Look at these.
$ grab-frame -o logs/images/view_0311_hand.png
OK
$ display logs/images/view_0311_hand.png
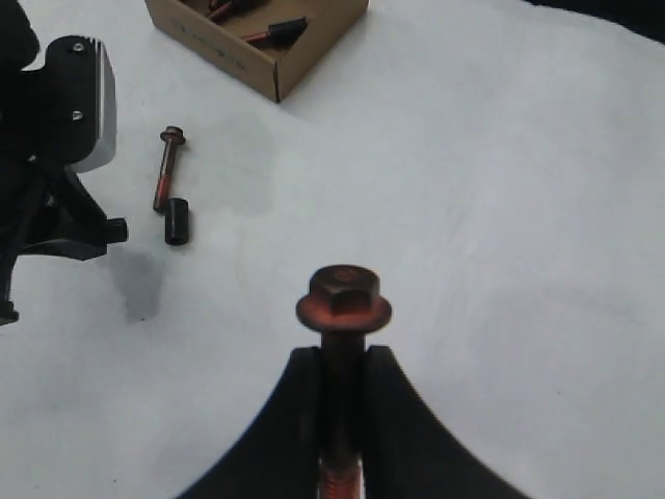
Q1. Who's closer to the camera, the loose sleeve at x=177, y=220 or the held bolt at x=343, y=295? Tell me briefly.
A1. The held bolt is nearer.

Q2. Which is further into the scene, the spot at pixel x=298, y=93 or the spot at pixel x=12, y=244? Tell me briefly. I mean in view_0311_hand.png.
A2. The spot at pixel x=298, y=93, it's more distant.

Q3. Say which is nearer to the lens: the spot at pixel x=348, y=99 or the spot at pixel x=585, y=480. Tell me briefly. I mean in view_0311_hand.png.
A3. Going with the spot at pixel x=585, y=480.

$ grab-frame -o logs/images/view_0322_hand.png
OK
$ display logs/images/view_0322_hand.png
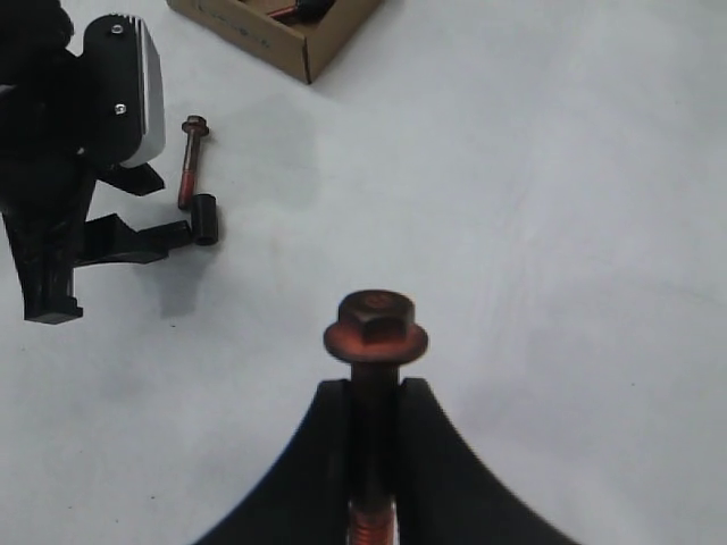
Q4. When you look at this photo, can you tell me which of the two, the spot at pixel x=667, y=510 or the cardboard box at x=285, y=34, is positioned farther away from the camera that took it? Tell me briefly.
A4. The more distant is the cardboard box at x=285, y=34.

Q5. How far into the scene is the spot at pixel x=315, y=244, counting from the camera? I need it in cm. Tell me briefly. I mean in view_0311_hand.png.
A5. Roughly 41.8 cm.

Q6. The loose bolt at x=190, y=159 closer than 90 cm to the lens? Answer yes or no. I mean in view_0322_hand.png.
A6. yes

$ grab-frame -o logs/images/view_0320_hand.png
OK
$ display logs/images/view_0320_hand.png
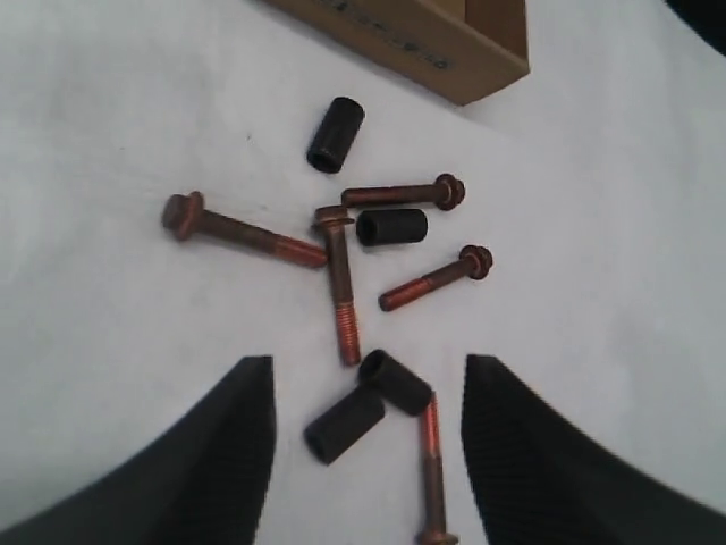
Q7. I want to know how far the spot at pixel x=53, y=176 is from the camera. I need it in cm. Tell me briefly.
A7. The spot at pixel x=53, y=176 sits about 19.8 cm away.

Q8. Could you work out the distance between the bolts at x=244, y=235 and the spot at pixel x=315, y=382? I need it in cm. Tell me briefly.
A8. About 7.1 cm apart.

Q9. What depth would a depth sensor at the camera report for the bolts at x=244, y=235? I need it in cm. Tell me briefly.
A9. Maybe 22.6 cm.

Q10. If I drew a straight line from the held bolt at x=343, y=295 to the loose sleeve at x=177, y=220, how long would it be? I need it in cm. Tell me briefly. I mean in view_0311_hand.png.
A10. Roughly 32.8 cm in a straight line.

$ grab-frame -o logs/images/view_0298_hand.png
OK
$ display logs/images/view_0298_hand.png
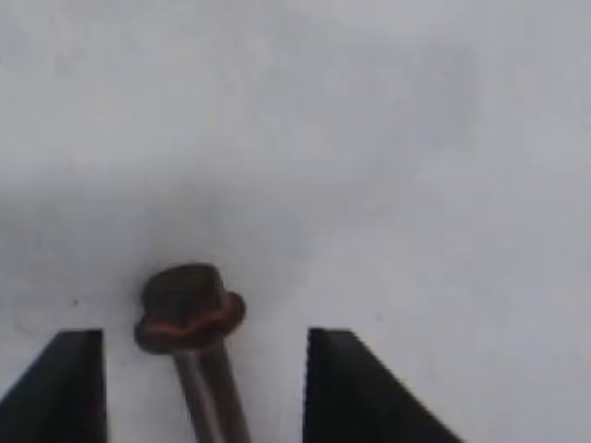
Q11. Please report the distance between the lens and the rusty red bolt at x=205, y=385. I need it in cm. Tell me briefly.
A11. Around 15.1 cm.

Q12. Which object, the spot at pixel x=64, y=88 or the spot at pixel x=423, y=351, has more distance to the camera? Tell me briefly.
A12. The spot at pixel x=423, y=351.

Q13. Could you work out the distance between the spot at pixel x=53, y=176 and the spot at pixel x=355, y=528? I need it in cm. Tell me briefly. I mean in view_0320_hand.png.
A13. Looks like 18.5 cm.

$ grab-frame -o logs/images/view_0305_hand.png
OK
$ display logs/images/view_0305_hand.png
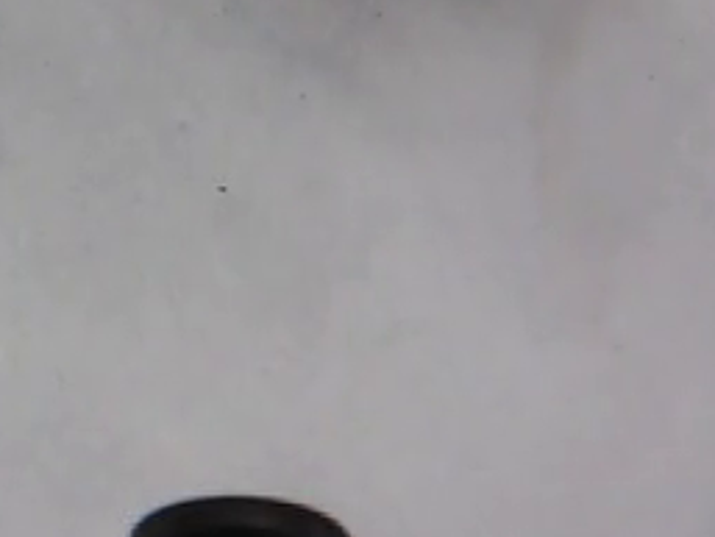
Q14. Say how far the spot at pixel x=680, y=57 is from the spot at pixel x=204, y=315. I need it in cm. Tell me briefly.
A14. That's roughly 12.6 cm.

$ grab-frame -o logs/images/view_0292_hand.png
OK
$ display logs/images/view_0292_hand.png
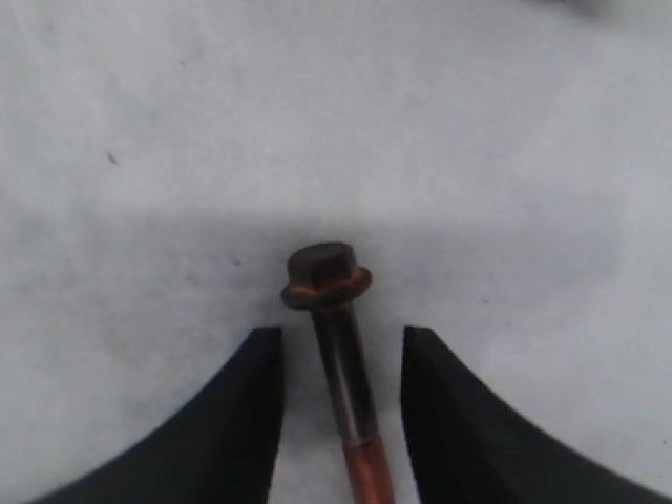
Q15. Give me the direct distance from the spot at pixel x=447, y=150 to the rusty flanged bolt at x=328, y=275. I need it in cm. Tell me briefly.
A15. Looks like 4.7 cm.

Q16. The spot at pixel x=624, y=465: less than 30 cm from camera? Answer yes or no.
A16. yes

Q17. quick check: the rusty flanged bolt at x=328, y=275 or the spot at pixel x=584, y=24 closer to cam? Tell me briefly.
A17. The rusty flanged bolt at x=328, y=275 is in front.

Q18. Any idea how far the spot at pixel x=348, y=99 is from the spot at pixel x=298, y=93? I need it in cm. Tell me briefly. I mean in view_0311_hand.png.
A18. Around 4.7 cm.

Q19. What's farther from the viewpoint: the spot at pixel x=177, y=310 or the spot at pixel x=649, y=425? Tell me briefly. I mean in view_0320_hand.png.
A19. Probably the spot at pixel x=649, y=425.

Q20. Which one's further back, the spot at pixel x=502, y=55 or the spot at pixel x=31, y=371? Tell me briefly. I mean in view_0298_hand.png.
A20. Probably the spot at pixel x=502, y=55.

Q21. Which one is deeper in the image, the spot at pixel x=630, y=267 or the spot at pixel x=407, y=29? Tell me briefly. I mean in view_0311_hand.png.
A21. That would be the spot at pixel x=407, y=29.

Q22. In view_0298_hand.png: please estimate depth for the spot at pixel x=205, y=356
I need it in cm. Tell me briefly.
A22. 14.9 cm.

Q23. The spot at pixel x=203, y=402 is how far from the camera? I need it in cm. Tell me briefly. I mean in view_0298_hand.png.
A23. Its depth is about 15.1 cm.

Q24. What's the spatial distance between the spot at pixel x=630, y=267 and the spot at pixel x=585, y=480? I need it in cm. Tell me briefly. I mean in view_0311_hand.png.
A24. ~17.2 cm

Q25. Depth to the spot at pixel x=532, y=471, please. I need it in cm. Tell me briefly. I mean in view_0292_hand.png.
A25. Roughly 6.5 cm.

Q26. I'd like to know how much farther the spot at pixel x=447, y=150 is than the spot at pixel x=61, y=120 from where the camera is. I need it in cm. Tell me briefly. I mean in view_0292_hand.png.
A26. Looks like 2.4 cm.

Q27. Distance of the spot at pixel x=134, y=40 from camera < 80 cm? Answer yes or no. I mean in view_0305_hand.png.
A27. yes

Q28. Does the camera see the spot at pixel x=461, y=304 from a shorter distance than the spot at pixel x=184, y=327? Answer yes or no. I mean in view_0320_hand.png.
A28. no

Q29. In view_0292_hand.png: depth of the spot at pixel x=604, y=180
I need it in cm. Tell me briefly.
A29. I'd say 14.4 cm.

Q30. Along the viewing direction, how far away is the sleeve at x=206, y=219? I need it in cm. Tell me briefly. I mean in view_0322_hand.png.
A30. It's roughly 39.8 cm from the lens.

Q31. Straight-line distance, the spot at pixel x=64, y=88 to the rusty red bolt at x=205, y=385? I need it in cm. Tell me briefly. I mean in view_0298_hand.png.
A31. Just about 5.8 cm.

